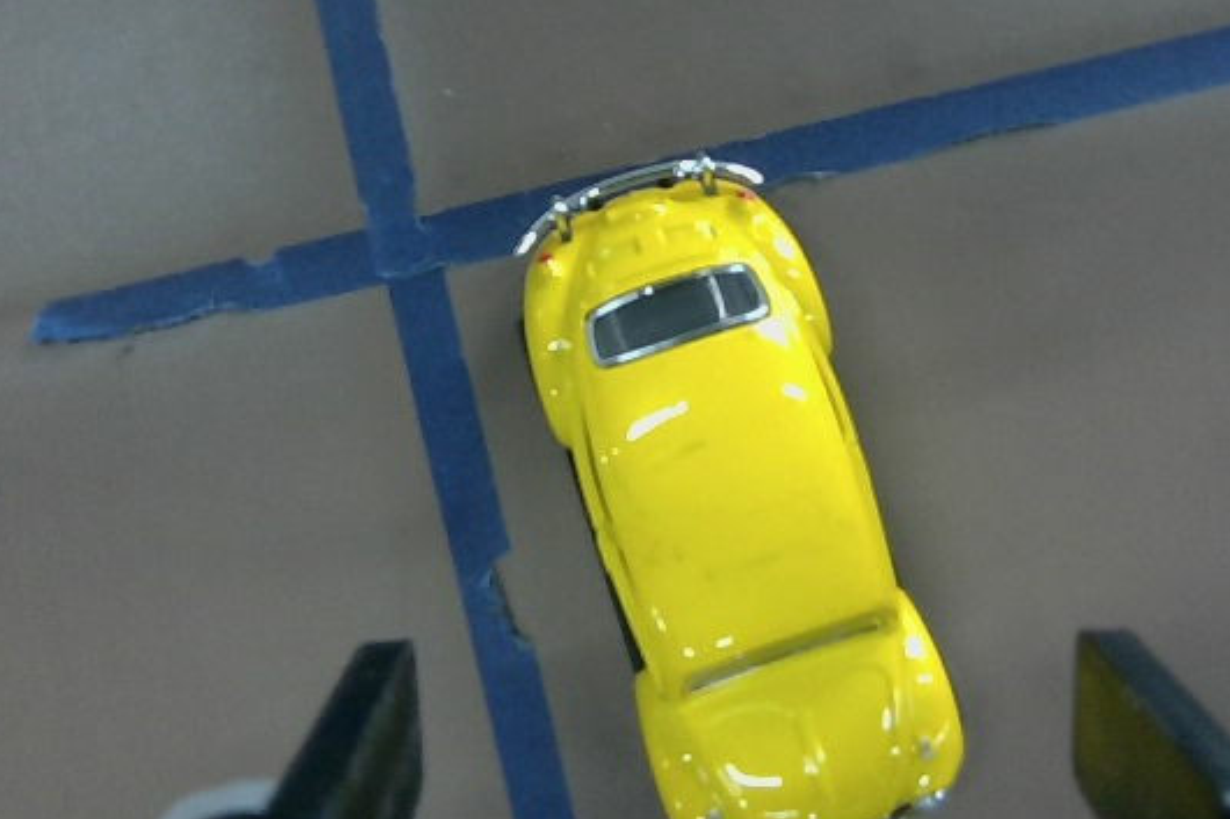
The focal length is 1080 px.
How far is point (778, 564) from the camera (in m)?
0.15
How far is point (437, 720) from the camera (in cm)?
18.5
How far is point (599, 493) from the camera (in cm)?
15.8
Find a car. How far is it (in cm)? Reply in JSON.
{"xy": [797, 701], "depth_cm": 15.3}
